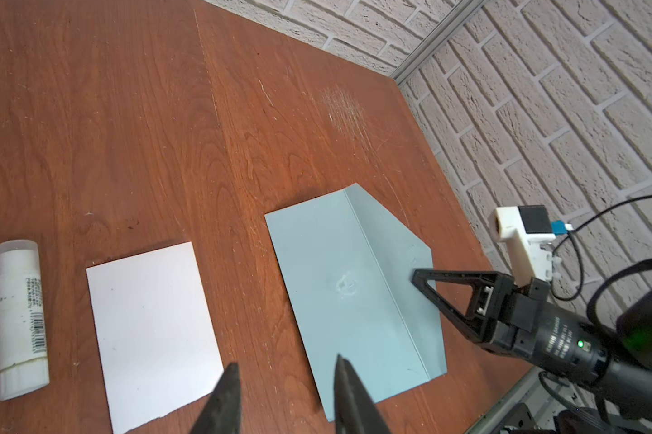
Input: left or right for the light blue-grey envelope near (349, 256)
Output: Going by the photo, right.
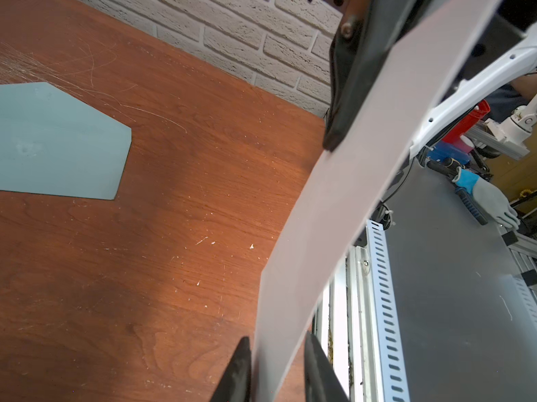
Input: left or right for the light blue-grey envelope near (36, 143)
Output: Going by the photo, left.
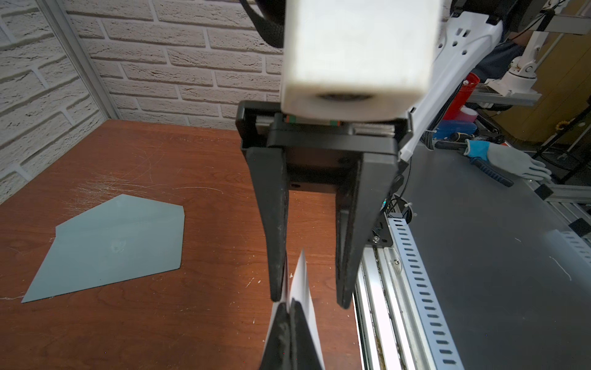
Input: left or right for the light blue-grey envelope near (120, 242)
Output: Going by the photo, left.
